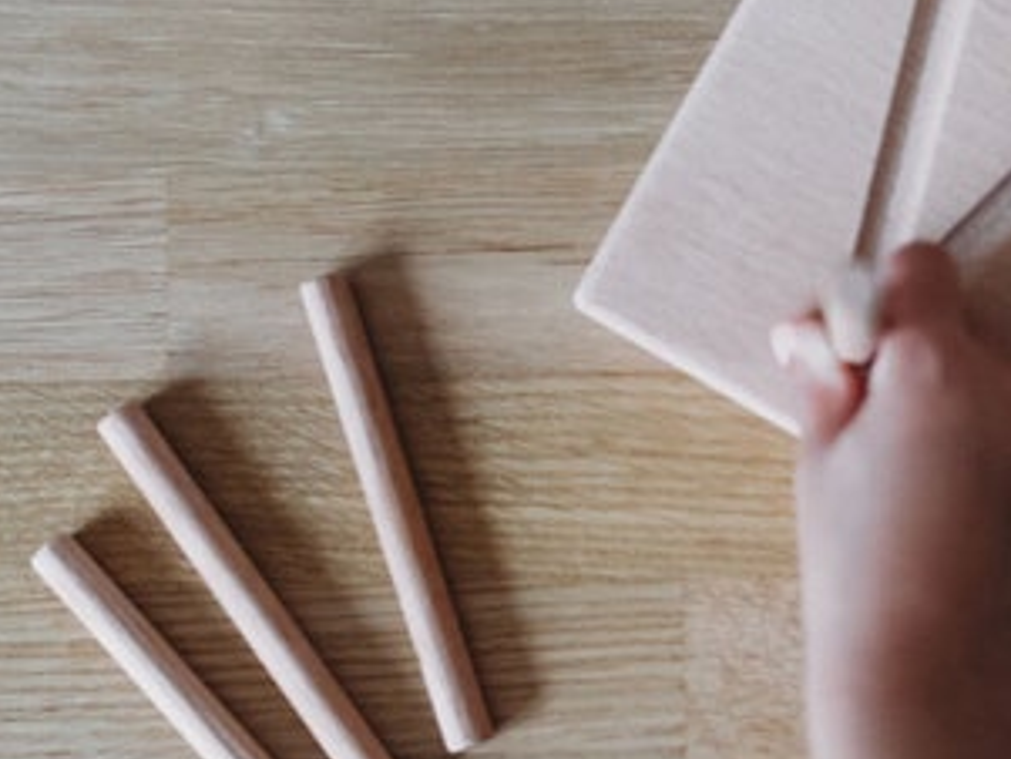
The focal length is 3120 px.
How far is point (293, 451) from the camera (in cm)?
78.3
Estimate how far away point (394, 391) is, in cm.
78.0
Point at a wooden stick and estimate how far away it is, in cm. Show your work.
Location: (398, 512)
Opposite edges: (320, 280), (471, 743)
Size in the image = √((471 − 320)² + (743 − 280)²) = 487 px
Physical size ≈ 12.0 cm
Distance from the camera = focal length × physical size ÷ size in the image = 3120 × 12.0 ÷ 487 = 76.9 cm
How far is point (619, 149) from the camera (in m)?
0.778
